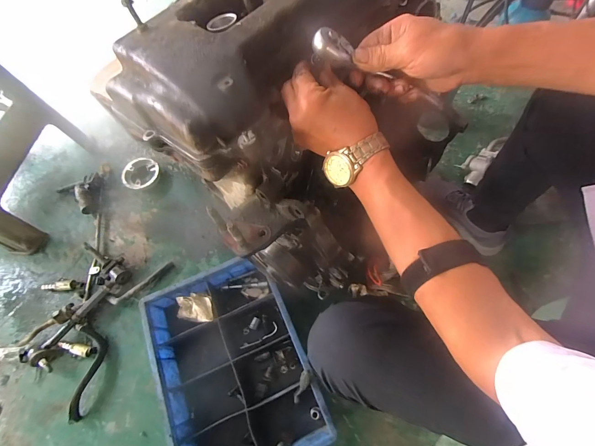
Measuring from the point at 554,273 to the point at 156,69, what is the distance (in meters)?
0.96

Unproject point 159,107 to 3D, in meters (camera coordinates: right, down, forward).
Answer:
(-0.135, -0.113, 0.287)

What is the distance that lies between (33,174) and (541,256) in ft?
5.14

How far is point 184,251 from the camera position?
0.86 metres

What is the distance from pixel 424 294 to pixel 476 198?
0.61 metres

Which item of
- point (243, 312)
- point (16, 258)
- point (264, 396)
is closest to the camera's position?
point (264, 396)

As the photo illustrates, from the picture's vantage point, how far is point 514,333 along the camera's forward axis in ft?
0.72

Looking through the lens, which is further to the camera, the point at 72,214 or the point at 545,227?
the point at 72,214

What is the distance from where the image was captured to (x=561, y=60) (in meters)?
0.27

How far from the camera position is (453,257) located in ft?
0.84

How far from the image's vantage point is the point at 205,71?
0.28m

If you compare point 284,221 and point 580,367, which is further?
point 284,221

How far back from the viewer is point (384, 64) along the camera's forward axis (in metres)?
0.30

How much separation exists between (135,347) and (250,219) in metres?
0.61

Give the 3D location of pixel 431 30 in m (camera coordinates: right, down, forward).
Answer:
(0.126, -0.181, 0.276)

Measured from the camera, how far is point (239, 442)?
650 millimetres

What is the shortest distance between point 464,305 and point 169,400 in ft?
2.13

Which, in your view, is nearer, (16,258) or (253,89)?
(253,89)

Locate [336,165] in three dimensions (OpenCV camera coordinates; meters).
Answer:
(0.042, -0.062, 0.314)

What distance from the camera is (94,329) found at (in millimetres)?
755

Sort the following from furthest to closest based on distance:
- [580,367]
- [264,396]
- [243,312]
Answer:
1. [243,312]
2. [264,396]
3. [580,367]

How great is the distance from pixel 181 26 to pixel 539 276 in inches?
37.16

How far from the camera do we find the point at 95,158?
3.244ft
